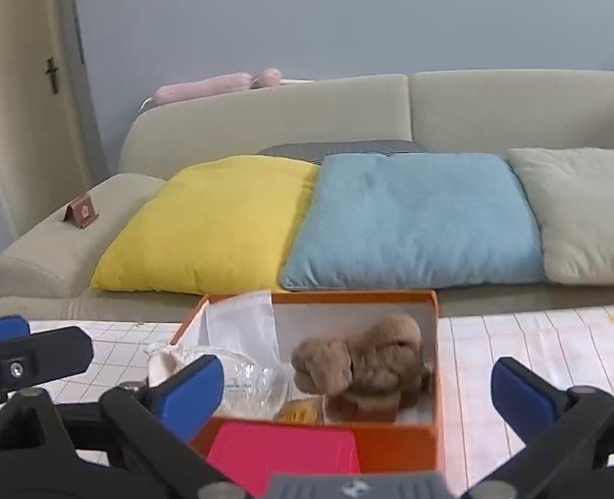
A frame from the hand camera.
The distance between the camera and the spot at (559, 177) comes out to seventy-four centimetres.
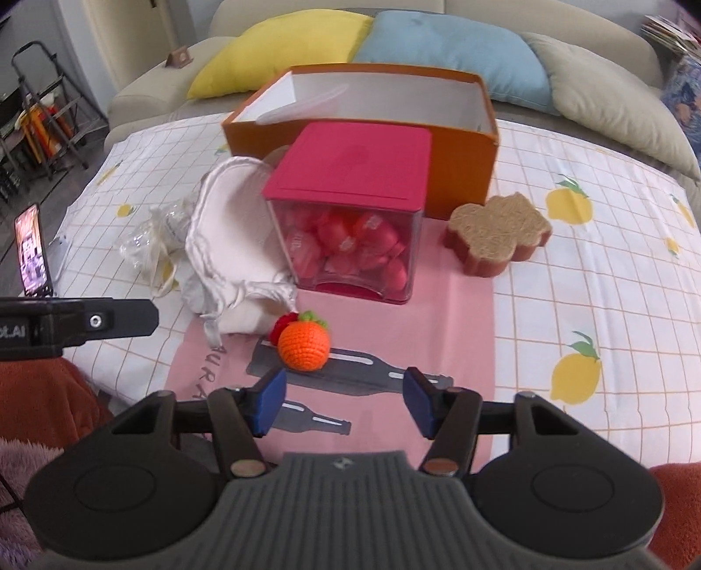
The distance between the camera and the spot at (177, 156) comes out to fifty-one centimetres.
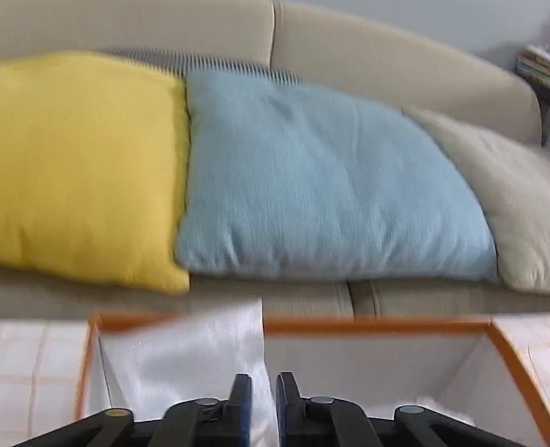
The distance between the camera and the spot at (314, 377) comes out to twenty-eight centimetres.
